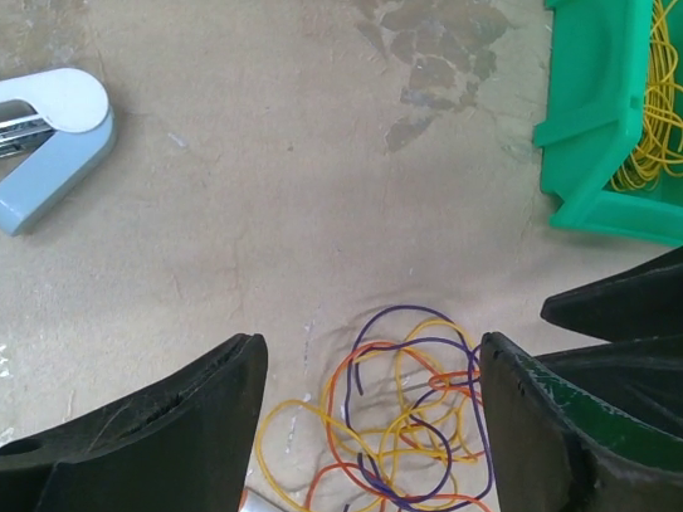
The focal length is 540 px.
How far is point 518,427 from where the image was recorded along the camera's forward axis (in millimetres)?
100

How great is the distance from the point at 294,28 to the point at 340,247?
11.5cm

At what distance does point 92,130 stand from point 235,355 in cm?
14.8

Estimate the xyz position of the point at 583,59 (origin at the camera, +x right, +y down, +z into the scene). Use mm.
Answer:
(138, -112, 294)

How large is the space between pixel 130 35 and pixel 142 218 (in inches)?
3.31

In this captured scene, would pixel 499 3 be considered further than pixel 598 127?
Yes

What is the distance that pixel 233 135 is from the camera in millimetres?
269

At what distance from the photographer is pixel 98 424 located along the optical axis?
0.087 m

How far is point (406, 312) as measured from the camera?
0.292 m

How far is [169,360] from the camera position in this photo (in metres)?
0.257

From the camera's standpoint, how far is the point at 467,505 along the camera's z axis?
0.979 feet

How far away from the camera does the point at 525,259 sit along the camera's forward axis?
1.036 feet

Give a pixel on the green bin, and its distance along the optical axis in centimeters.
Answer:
(600, 136), 26.3 centimeters

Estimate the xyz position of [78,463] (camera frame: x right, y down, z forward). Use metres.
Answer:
(-0.030, 0.024, 0.065)

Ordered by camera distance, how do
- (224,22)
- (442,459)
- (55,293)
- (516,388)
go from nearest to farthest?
(516,388) < (55,293) < (224,22) < (442,459)

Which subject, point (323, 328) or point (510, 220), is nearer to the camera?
point (323, 328)

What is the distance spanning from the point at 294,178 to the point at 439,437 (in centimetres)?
16.0

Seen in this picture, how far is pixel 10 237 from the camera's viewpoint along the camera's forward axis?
24.1cm
